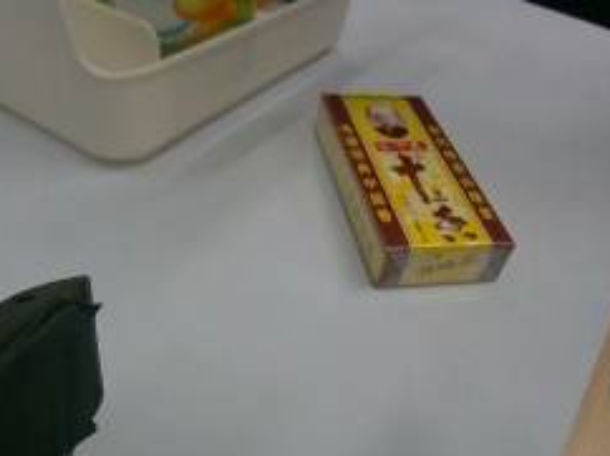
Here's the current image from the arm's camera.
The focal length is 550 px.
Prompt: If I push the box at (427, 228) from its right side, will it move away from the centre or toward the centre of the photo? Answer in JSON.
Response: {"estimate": "toward the centre"}

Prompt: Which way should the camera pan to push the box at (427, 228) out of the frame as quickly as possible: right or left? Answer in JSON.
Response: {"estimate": "left"}

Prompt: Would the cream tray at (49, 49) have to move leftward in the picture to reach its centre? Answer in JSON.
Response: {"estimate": "no"}

